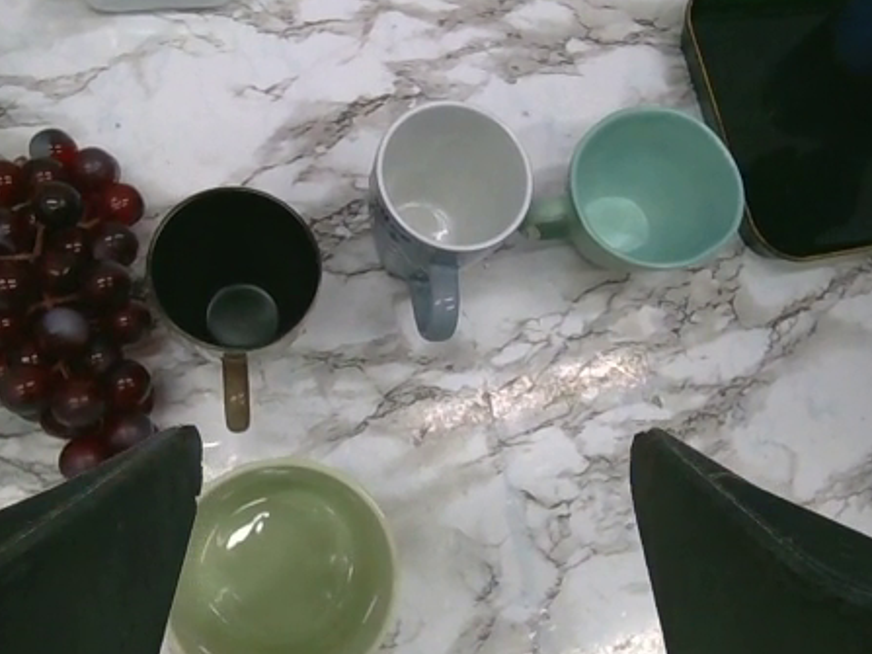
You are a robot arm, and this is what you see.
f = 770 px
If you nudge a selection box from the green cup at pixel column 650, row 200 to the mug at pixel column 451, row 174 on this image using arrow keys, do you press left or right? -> left
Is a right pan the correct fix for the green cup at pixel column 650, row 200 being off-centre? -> yes
